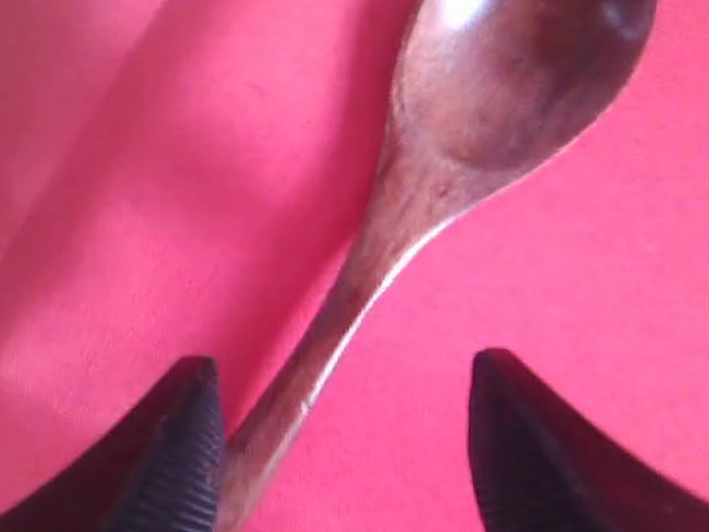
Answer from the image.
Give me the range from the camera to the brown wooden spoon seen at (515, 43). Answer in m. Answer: Approx. 0.136 m
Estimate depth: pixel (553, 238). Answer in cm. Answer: Approx. 15.5 cm
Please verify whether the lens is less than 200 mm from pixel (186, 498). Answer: Yes
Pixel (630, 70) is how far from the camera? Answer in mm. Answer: Approx. 136 mm
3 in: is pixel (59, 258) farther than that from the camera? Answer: Yes
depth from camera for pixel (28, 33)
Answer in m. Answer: Approx. 0.140 m
